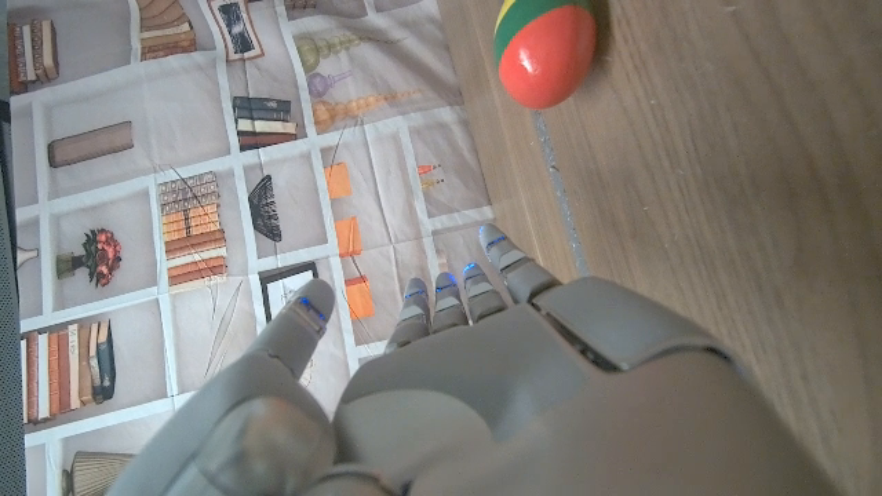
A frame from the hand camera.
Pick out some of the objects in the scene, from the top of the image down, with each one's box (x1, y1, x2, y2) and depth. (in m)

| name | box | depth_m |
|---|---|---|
| red green maraca | [495, 0, 597, 109] | 0.162 |
| bookshelf print fabric | [7, 0, 493, 495] | 0.540 |

